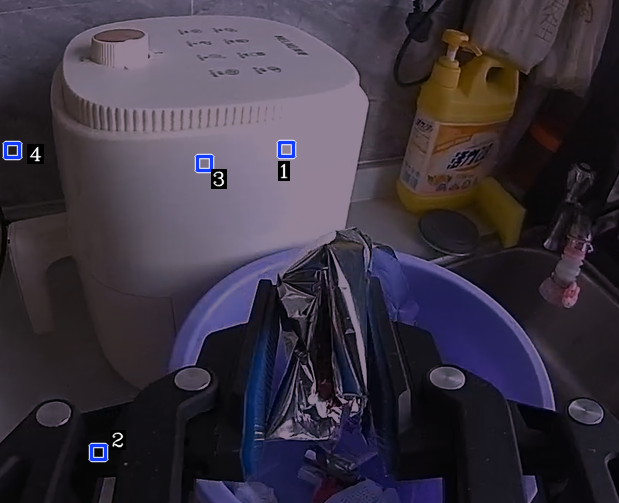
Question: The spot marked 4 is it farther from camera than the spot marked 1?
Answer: yes

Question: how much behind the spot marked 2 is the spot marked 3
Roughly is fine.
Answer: 16cm

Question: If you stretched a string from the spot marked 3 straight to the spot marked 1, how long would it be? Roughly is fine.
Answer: 5cm

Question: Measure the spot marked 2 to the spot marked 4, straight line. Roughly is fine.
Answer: 44cm

